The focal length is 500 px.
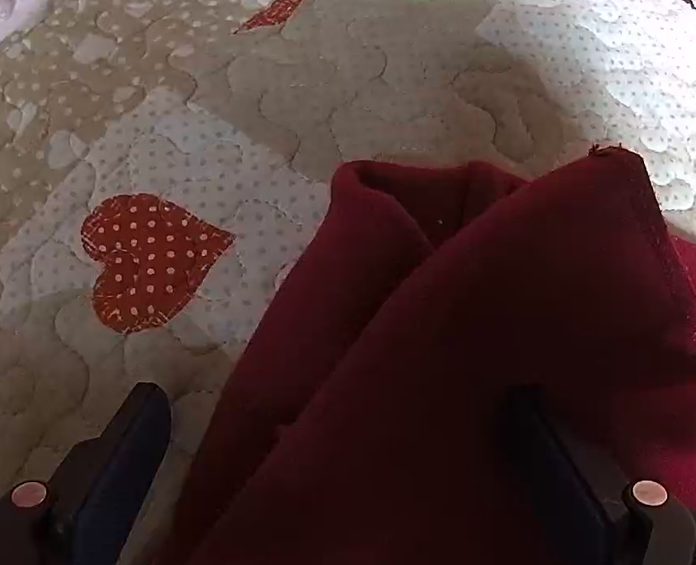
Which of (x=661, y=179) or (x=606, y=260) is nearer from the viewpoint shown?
(x=606, y=260)

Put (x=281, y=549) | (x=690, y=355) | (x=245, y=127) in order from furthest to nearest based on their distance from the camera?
(x=245, y=127) > (x=690, y=355) > (x=281, y=549)

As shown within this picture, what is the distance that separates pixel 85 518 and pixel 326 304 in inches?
2.47

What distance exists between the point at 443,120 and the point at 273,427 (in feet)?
0.362

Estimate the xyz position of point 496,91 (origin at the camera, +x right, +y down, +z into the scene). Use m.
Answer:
(0.053, -0.066, 0.161)

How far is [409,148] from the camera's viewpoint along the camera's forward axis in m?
0.152

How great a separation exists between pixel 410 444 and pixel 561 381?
0.126 ft

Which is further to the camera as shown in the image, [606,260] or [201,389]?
[201,389]

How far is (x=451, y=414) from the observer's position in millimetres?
98

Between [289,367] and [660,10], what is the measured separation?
0.229 metres

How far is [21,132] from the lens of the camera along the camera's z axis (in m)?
0.143

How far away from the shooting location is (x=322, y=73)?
161 mm

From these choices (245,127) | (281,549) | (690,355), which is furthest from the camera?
(245,127)

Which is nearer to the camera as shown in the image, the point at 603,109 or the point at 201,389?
the point at 201,389

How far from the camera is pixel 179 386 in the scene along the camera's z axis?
124 mm

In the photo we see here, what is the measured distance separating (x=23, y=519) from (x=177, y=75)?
0.482 feet

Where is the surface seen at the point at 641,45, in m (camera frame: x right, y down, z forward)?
(0.128, -0.100, 0.171)

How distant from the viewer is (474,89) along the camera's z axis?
0.161 metres

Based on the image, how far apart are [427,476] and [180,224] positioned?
96 mm

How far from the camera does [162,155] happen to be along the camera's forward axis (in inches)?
5.76

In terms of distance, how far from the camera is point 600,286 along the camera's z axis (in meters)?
0.101

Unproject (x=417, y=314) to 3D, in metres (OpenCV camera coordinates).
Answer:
(0.013, 0.006, 0.094)

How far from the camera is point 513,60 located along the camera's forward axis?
16.5 centimetres
